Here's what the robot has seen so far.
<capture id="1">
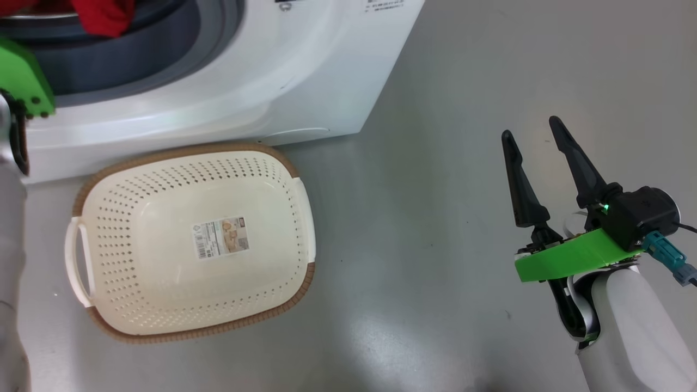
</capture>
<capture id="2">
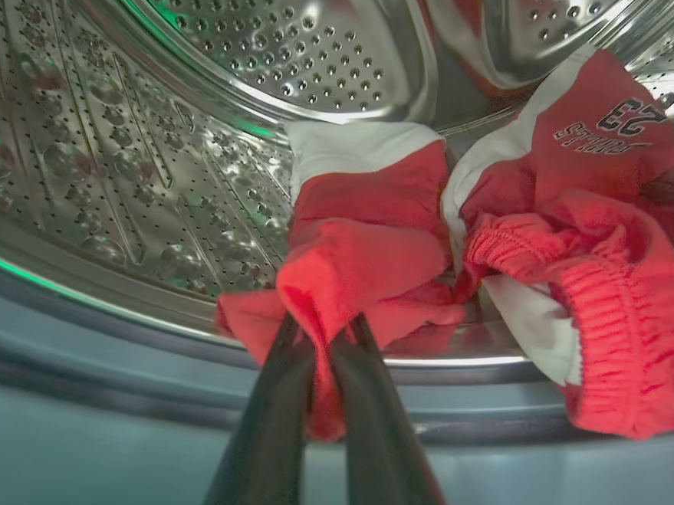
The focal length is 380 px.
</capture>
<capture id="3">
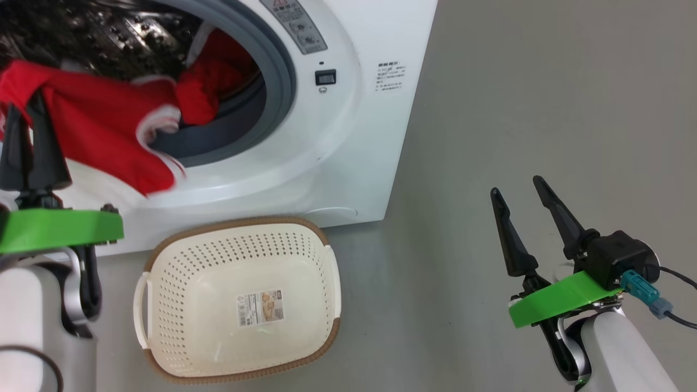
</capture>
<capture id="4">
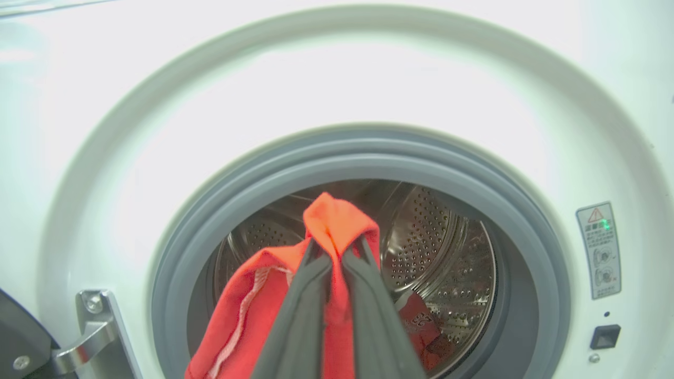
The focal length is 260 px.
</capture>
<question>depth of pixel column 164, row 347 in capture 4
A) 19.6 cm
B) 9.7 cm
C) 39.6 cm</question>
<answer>A</answer>
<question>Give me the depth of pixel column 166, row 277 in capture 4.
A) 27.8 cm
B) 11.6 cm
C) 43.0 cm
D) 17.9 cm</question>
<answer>D</answer>
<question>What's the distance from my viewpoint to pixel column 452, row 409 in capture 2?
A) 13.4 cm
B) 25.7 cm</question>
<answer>A</answer>
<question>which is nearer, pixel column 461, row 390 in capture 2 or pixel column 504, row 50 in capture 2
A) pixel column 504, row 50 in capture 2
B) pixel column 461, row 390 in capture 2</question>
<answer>B</answer>
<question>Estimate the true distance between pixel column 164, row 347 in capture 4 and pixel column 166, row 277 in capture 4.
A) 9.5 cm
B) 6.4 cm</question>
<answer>B</answer>
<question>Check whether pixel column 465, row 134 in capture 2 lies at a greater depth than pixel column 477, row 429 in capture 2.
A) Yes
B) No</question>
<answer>A</answer>
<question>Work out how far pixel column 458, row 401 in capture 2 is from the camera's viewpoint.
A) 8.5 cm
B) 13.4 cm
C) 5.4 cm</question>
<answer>B</answer>
